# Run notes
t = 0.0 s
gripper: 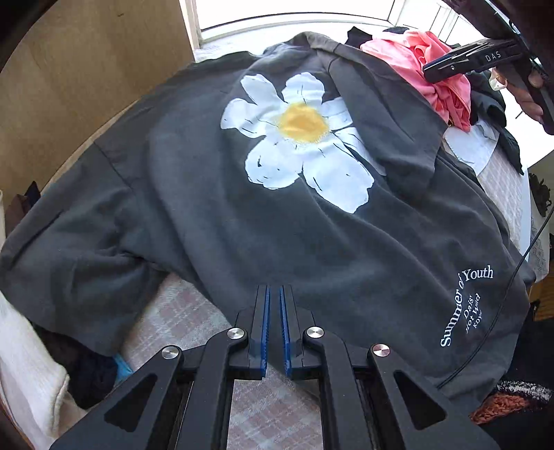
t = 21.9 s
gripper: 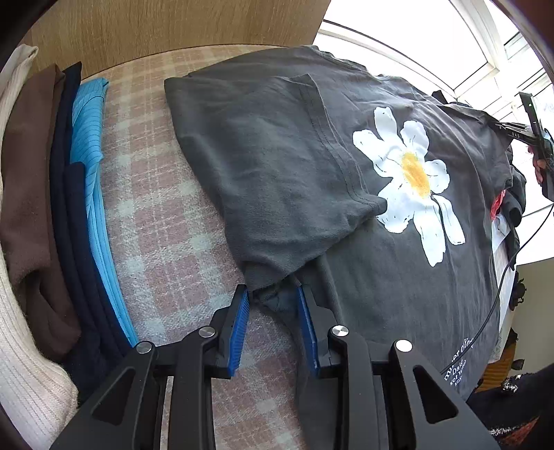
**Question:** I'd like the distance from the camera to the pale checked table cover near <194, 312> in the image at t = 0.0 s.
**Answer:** The pale checked table cover near <194, 312> in the image at t = 0.0 s sits 145mm from the camera.

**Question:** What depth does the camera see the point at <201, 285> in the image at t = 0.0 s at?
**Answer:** The point at <201, 285> in the image at t = 0.0 s sits 151mm from the camera.

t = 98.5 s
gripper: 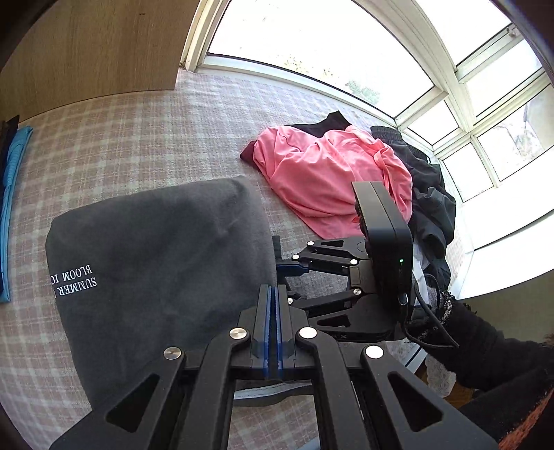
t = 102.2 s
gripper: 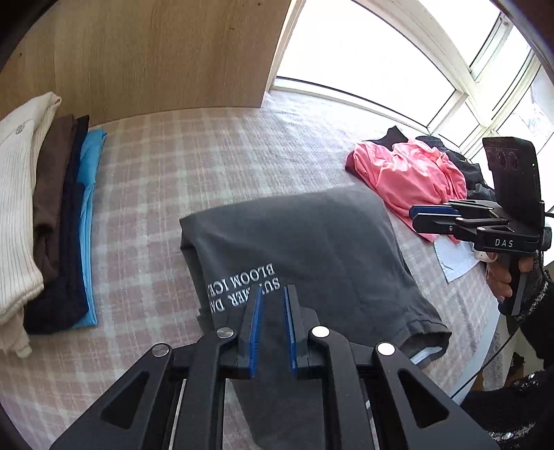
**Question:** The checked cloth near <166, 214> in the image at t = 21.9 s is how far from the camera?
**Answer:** Along the camera's viewing axis, the checked cloth near <166, 214> in the image at t = 21.9 s is 135mm out.

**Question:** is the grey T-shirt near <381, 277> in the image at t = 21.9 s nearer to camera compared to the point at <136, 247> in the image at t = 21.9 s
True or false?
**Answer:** false

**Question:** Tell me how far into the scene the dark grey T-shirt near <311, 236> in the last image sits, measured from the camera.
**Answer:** Looking through the camera, the dark grey T-shirt near <311, 236> in the last image is about 176mm away.

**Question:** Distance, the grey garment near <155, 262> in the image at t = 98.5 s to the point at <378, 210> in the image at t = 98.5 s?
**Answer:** The distance of the grey garment near <155, 262> in the image at t = 98.5 s from the point at <378, 210> in the image at t = 98.5 s is about 175mm.

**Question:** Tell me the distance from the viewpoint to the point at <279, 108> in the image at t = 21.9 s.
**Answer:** The range from the camera to the point at <279, 108> in the image at t = 21.9 s is 161mm.

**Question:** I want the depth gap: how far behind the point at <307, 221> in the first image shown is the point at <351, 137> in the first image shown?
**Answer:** Along the optical axis, the point at <351, 137> in the first image shown lies beyond the point at <307, 221> in the first image shown by 27mm.

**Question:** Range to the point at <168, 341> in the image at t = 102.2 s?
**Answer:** Looking through the camera, the point at <168, 341> in the image at t = 102.2 s is about 139mm away.

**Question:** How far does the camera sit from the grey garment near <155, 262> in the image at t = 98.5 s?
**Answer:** From where the picture was taken, the grey garment near <155, 262> in the image at t = 98.5 s is about 159mm away.

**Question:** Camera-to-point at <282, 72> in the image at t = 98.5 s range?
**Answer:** The z-distance from the camera to the point at <282, 72> in the image at t = 98.5 s is 433mm.

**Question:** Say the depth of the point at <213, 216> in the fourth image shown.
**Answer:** The point at <213, 216> in the fourth image shown has a depth from the camera of 165mm.

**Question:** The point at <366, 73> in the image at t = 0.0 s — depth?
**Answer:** The scene depth at the point at <366, 73> in the image at t = 0.0 s is 189mm.

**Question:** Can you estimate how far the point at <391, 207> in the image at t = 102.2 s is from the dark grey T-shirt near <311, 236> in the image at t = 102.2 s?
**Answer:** Measured in 3D, the distance from the dark grey T-shirt near <311, 236> in the image at t = 102.2 s to the point at <391, 207> in the image at t = 102.2 s is 209mm.

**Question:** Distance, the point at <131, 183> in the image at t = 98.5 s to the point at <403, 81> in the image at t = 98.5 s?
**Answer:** The distance separating the point at <131, 183> in the image at t = 98.5 s and the point at <403, 81> in the image at t = 98.5 s is roughly 889mm.

